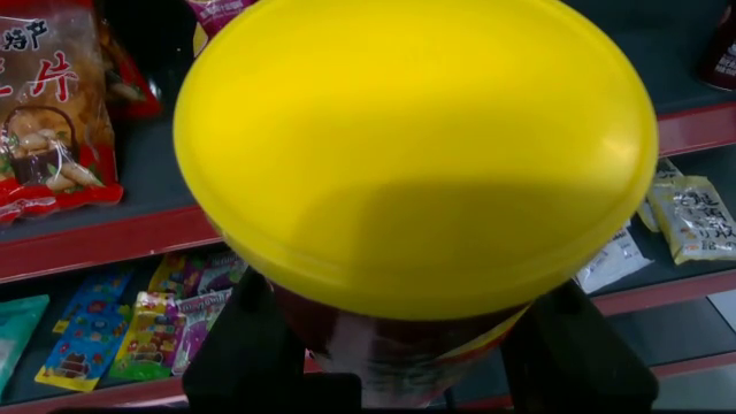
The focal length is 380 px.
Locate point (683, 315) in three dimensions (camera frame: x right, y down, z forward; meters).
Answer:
(0.745, 0.243, 0.878)

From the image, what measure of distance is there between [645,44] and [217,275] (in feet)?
2.542

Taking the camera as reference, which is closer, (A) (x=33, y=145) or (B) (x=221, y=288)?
(A) (x=33, y=145)

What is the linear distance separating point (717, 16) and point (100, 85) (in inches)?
26.94

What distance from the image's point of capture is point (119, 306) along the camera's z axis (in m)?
0.728

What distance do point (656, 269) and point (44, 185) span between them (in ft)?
2.891

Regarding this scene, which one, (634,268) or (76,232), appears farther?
(634,268)

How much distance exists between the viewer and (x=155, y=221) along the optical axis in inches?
12.77

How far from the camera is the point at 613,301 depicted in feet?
2.148

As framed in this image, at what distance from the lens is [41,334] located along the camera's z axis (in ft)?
2.410

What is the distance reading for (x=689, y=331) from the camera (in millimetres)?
860

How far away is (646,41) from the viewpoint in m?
0.417

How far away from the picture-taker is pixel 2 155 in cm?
33.9

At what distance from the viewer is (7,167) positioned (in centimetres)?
33.8

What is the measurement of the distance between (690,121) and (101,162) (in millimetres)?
525

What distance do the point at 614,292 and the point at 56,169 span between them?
2.625 ft

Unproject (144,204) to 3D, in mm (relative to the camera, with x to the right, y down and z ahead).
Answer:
(-202, -8, 335)

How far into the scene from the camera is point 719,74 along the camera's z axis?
35.3 cm

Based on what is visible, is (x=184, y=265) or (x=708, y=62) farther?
(x=184, y=265)

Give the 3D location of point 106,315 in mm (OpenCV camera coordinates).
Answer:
(-507, 199, 717)

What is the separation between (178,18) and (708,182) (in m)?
0.971
